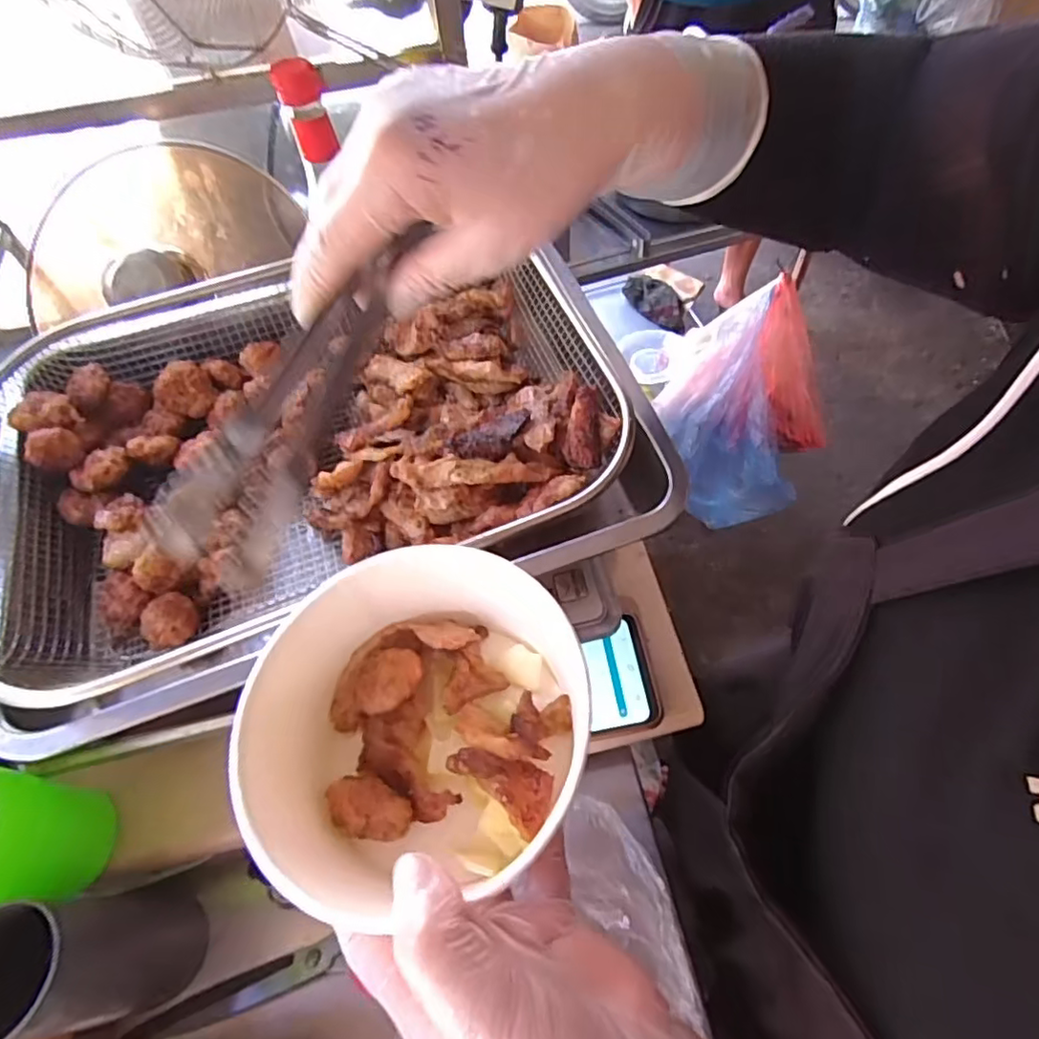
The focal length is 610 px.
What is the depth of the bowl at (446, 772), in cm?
26.8
